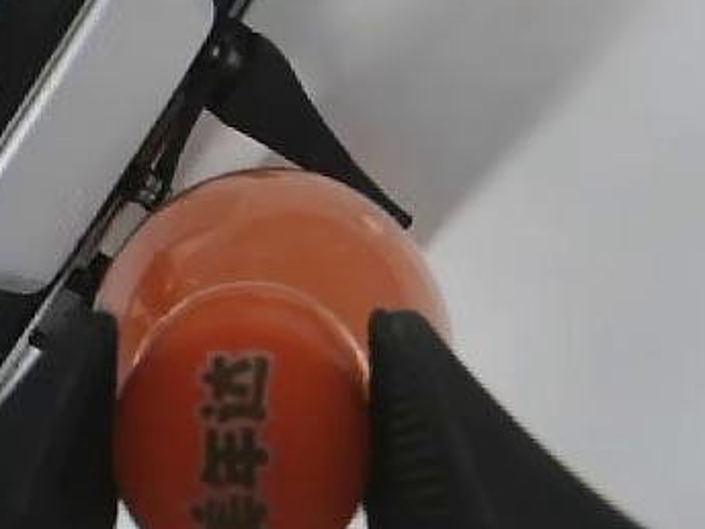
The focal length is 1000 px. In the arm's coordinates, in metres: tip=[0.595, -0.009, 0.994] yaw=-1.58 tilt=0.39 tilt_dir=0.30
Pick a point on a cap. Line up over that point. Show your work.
Cap: pixel (236, 445)
Going straight down, the gripper lands at: (246, 393)
Gap right in the picture ~ 0.000 m
Gap up in the picture ~ -0.003 m
Picture right, in the arm's axes = (cos(yaw), sin(yaw)) = (cos(-1.58), sin(-1.58)) = (-0.009, -1.000)
Picture up, in the arm's axes = (-sin(yaw), cos(yaw)) = (1.000, -0.009)
Move = gap right * picture right + gap up * picture up = 0.000 * (-0.009, -1.000) + (-0.003) * (1.000, -0.009) = (-0.003, 0.000) m
Goal = tip + move = (0.595, -0.009) + (-0.003, 0.000) = (0.592, -0.009) m
Distance to move = sqrt((-0.003)**2 + 0.000**2) = 0.003 m
Already lined up (within 0.02 m)? 0.003 < 0.02, so yes
